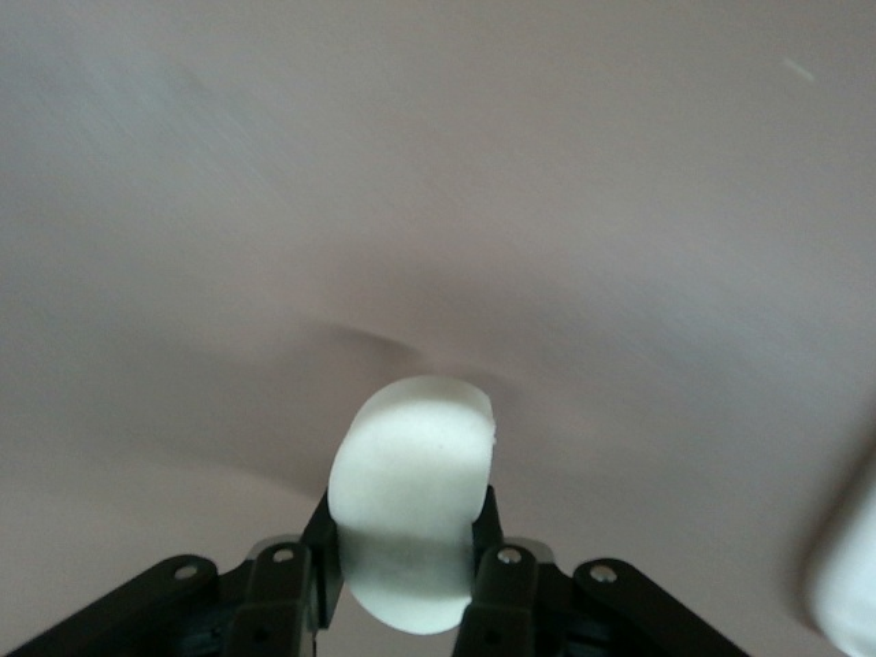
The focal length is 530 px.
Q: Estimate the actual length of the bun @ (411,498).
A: Around 6.4 cm
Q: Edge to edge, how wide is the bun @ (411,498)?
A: Around 3.8 cm
